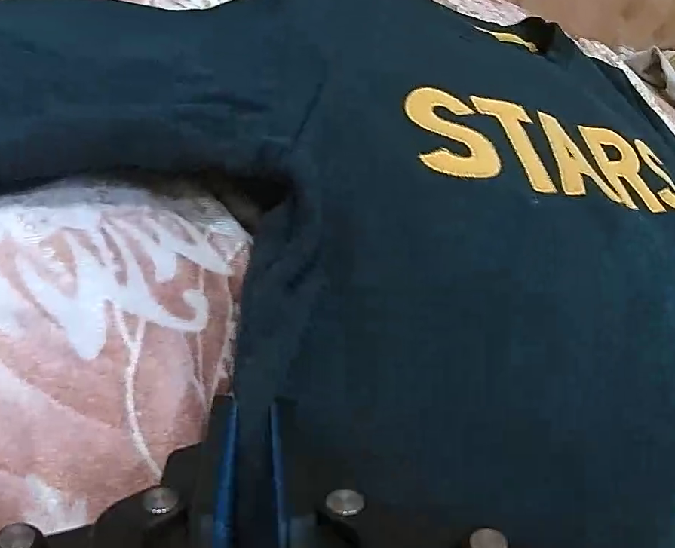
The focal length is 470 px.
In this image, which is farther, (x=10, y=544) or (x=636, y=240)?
(x=636, y=240)

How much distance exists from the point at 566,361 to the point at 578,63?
0.245 m

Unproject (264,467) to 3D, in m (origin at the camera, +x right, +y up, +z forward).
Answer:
(-0.016, -0.044, 0.098)

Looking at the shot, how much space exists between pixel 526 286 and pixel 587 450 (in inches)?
2.51

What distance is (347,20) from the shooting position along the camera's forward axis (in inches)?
9.03

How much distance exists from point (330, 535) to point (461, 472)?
0.213ft

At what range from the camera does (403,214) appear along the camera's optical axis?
0.167 meters

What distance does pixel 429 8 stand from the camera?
262 millimetres

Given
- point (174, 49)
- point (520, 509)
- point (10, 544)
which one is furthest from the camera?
point (174, 49)

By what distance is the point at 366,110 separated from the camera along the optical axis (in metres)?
0.193

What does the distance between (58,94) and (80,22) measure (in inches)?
2.28

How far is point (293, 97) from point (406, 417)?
0.136 meters

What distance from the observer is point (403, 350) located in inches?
5.47

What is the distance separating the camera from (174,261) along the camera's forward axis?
13.3 centimetres

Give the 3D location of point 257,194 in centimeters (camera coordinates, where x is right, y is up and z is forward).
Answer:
(-2.8, 2.9, 16.4)

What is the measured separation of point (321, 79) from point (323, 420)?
15.0cm

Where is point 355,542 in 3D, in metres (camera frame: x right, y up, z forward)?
(0.005, -0.043, 0.067)

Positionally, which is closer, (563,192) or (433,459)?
(433,459)

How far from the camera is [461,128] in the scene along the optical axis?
0.664ft

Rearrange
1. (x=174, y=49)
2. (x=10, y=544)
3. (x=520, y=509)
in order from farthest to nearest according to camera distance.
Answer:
(x=174, y=49) → (x=520, y=509) → (x=10, y=544)

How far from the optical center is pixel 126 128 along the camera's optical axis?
0.445ft

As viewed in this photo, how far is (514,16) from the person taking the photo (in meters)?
0.421
